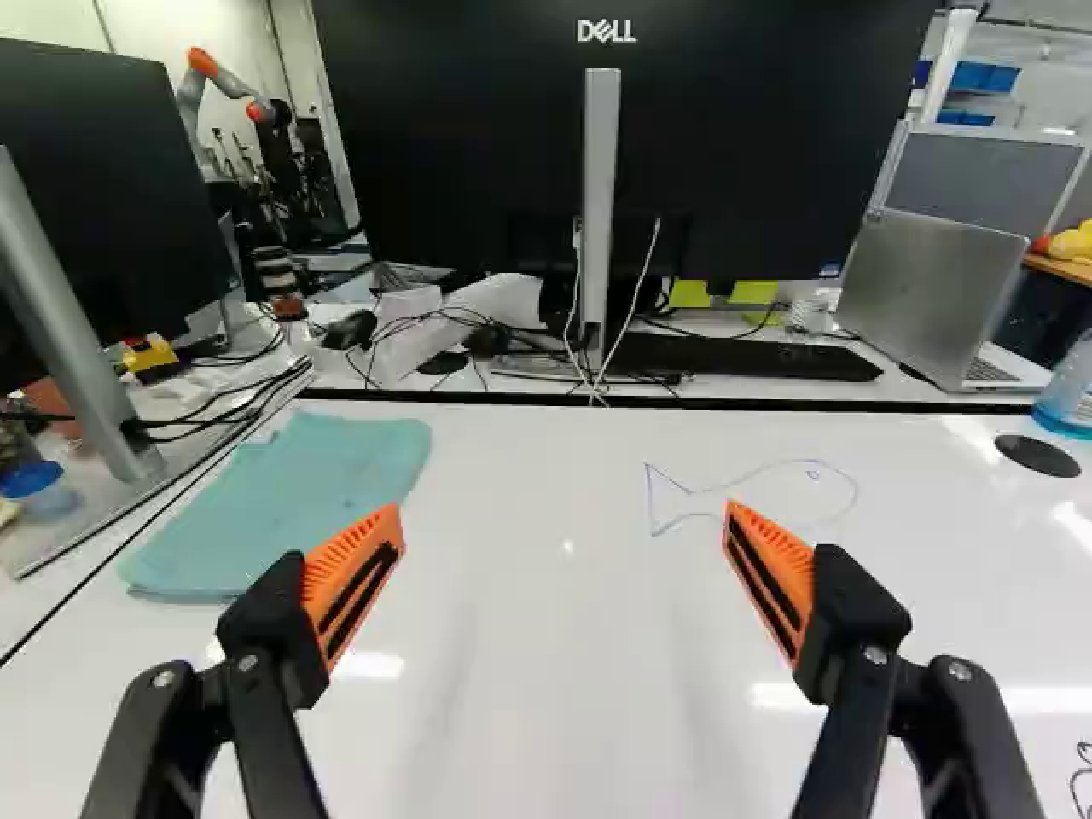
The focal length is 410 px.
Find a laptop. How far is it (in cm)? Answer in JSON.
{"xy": [930, 285], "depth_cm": 63.3}
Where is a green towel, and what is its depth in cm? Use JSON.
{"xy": [285, 493], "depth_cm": 42.1}
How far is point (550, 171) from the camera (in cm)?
58.3
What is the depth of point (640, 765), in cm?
25.0
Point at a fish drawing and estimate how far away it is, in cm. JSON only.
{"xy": [802, 493], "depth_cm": 45.1}
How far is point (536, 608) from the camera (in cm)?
33.7
